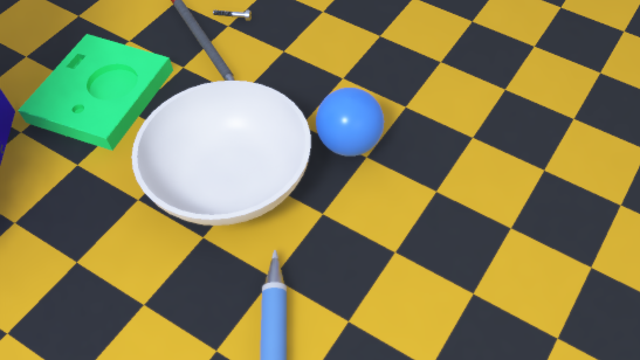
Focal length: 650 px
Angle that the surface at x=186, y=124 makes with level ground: 51°
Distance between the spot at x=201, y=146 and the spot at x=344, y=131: 9.7 centimetres
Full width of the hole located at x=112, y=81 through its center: 3.3 centimetres
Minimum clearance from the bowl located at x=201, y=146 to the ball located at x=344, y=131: 0.7 centimetres
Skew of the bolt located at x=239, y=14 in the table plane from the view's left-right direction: 9°
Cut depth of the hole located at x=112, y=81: 0.5 centimetres
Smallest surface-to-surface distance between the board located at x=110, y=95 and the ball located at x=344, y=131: 12.0 centimetres
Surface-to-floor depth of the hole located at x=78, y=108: 0.4 centimetres
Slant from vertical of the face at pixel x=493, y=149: 90°
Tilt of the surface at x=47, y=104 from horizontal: 0°
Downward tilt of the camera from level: 54°
